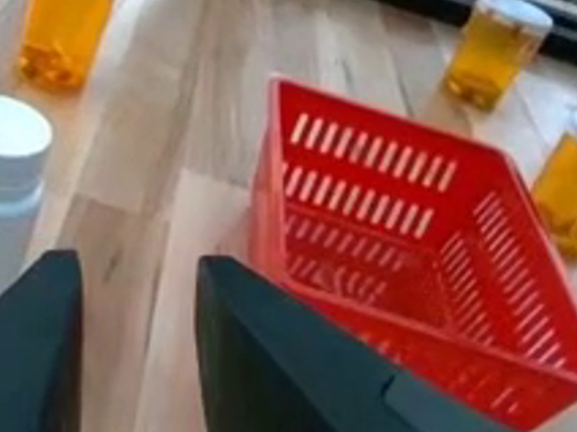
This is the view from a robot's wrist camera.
What distance is the point at [330, 180] from the camera at? approx. 16.3 inches
Please estimate how far the point at [300, 319] lies from the point at [330, 180]. approx. 12.8 inches
So how far is the point at [115, 25] from the point at [28, 398]? approx. 19.0 inches
Of the point at [28, 398] and the point at [488, 308], which one is farther from the camera? the point at [488, 308]
Taking the point at [300, 319] as the reference, how far behind it is the point at [115, 25] in depth? approx. 17.1 inches
Report the depth value at the point at [42, 104]. approx. 16.5 inches
